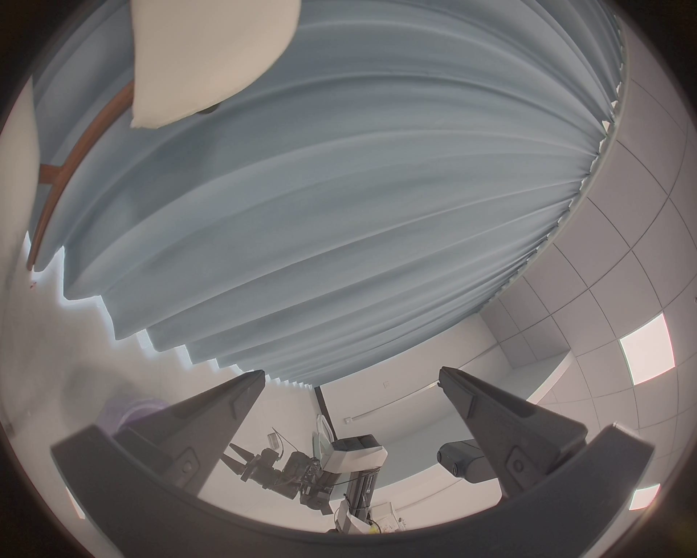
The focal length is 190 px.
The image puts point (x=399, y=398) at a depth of 2.20 m.
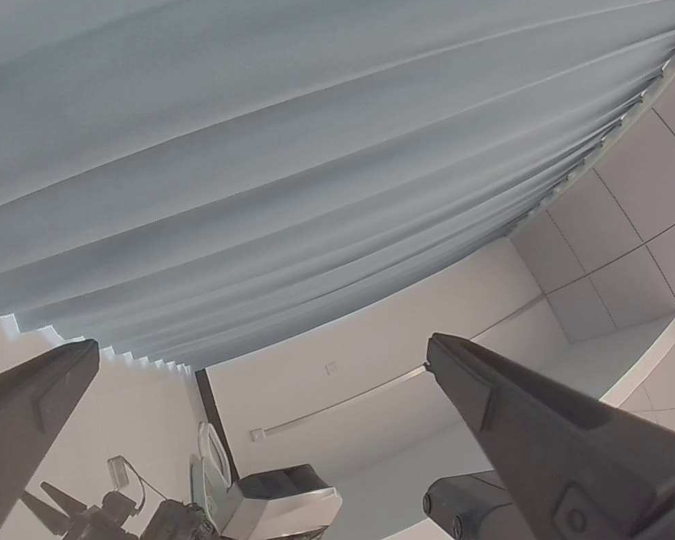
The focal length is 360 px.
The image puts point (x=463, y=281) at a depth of 2.94 m.
